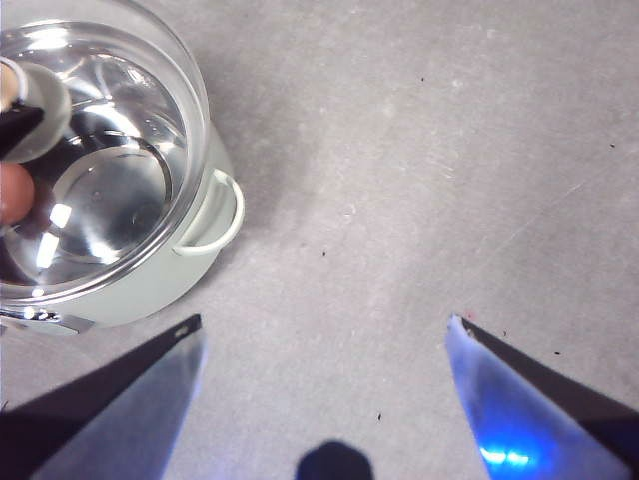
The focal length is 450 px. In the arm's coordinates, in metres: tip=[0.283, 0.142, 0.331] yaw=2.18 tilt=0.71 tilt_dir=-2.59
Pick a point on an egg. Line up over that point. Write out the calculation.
Egg: pixel (15, 195)
Where the gripper would land: (307, 375)
Gap right in the picture ≈ -0.258 m
Gap up in the picture ≈ 0.144 m
Picture right, in the arm's axes = (cos(yaw), sin(yaw)) = (cos(2.18), sin(2.18)) = (-0.572, 0.820)
Picture up, in the arm's axes = (-sin(yaw), cos(yaw)) = (-0.820, -0.572)
Move = gap right · picture right + gap up · picture up = -0.258 · (-0.572, 0.820) + 0.144 · (-0.820, -0.572) = (0.029, -0.294) m
New position = tip + move = (0.283, 0.142) + (0.029, -0.294) = (0.312, -0.152) m
Length of the move = √(0.029² + (-0.294)²) = 0.295 m
Lined up before moving (within 0.02 m)? 0.295 ≥ 0.02, so no
